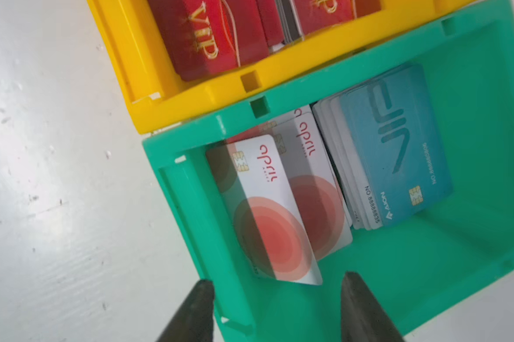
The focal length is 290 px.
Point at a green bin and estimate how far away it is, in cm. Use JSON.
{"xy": [426, 261], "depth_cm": 16.1}
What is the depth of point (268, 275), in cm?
18.4
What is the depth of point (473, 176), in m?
0.178
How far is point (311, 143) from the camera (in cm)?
18.2
